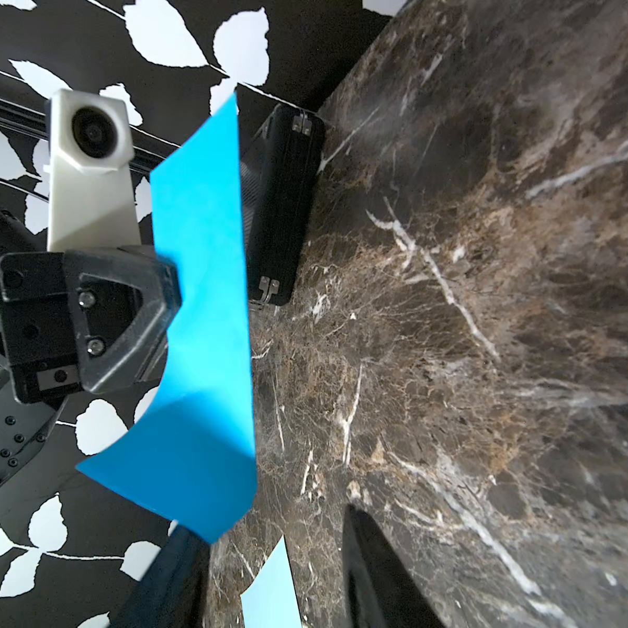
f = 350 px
Q: lateral offset of the blue paper at x=207, y=373 from the gripper fingers? A rough figure will do.
A: left: 2 centimetres
Q: Give the straight-line distance between the black case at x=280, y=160 and the tool tip. A rough figure will do.
A: about 37 centimetres
Q: How far above or below the gripper's pointing line is the blue paper at x=207, y=373 in the wrist camera image? A rough figure will do.
A: up: 2 centimetres
Q: Determine if the end effector, advanced 5.5 centimetres along its pointing direction, would still be short of the blue paper at x=207, y=373.
A: nope
